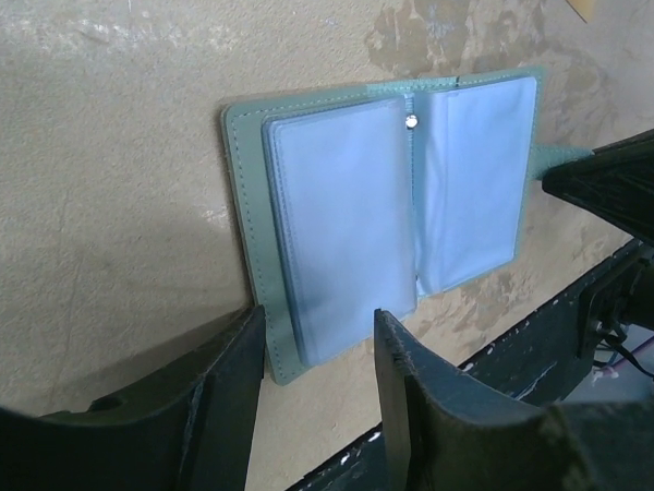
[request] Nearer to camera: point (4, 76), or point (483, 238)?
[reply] point (4, 76)
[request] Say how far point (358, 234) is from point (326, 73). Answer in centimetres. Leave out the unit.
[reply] 5.8
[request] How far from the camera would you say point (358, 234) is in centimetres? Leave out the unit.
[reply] 16.1
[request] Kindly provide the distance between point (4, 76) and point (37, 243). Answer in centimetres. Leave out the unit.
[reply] 3.9
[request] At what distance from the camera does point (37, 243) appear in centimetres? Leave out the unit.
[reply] 11.0
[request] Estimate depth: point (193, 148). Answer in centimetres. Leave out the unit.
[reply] 12.7
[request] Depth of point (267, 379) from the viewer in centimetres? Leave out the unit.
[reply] 17.0
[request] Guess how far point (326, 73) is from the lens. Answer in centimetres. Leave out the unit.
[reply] 14.7
